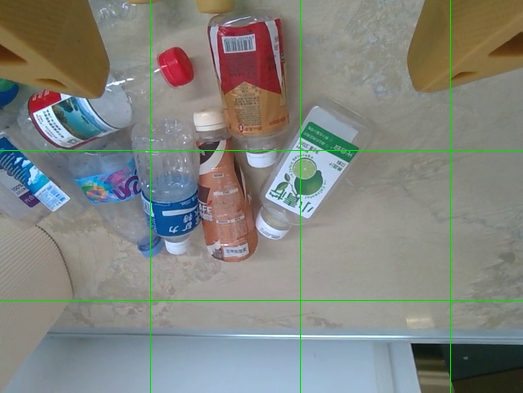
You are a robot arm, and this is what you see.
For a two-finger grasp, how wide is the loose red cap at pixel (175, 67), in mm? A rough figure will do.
roughly 30 millimetres
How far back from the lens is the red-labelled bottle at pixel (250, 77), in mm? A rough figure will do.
roughly 250 millimetres
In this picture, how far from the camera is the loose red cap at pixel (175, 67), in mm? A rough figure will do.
roughly 279 millimetres
